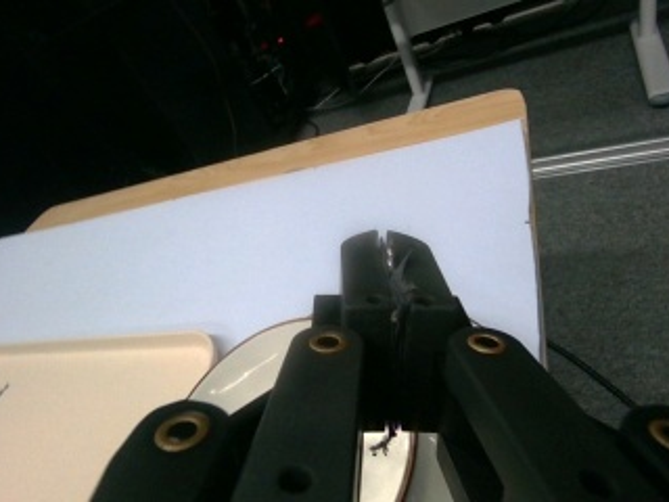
Measured from the camera, the surface at (107, 329) is 42 cm away.
Seen from the camera, the surface at (260, 78) lies at a depth of 188 cm.
From the lens, the surface at (327, 329) is about 8 cm away.
Looking through the camera, the surface at (222, 42) is about 154 cm away.
Comparing the surface at (452, 392) and the surface at (57, 38), the more distant object is the surface at (57, 38).
The photo places the surface at (594, 166) at a depth of 117 cm.
